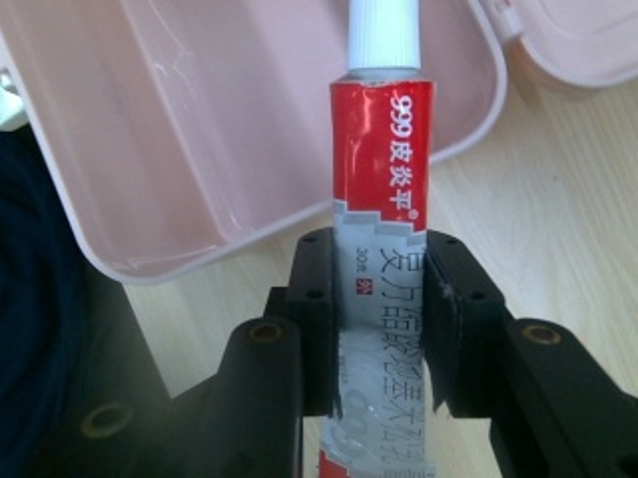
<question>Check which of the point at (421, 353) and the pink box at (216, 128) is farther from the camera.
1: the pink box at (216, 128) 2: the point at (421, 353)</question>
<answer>1</answer>
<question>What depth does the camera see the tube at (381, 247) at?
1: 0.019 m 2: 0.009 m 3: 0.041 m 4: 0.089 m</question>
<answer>4</answer>
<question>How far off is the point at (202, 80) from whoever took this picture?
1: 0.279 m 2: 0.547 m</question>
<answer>1</answer>
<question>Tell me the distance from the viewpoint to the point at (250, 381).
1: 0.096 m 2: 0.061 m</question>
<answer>2</answer>
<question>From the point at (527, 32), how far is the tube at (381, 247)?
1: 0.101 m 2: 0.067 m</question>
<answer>1</answer>
